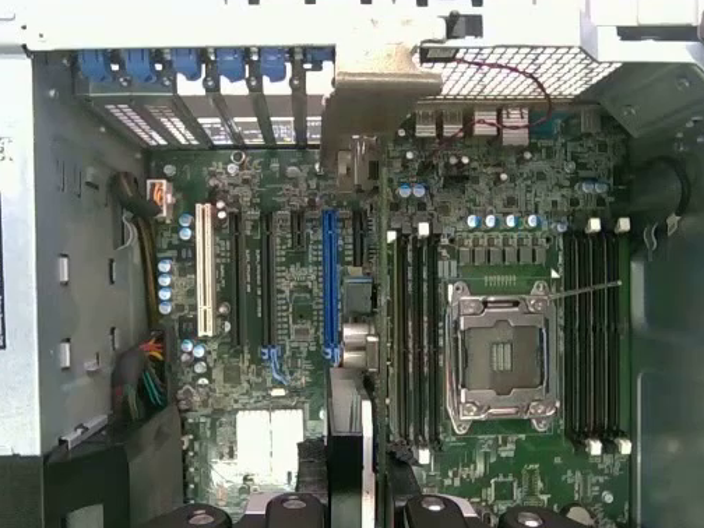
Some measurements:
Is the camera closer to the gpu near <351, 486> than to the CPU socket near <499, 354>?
Yes
